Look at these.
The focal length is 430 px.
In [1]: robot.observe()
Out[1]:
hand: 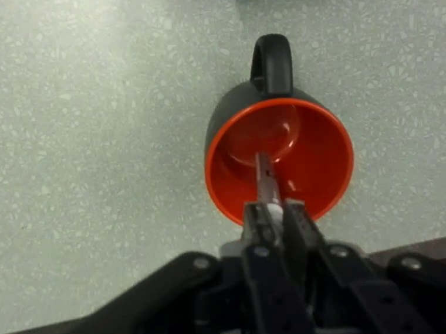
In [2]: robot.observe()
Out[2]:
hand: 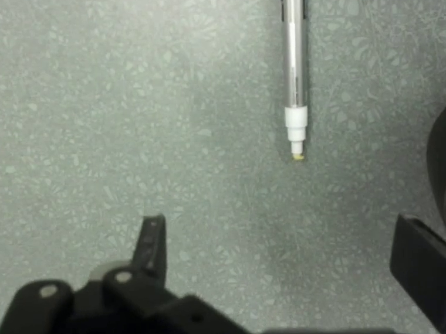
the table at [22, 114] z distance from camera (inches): 9.6
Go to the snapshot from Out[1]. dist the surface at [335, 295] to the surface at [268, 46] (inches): 6.7
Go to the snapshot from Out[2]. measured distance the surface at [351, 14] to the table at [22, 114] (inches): 7.2
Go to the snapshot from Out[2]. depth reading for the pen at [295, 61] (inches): 8.3
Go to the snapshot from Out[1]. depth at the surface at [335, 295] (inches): 4.5
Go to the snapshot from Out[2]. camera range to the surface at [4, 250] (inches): 11.3
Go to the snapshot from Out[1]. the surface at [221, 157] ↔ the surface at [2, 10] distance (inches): 7.1
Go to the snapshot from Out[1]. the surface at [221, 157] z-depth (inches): 12.4
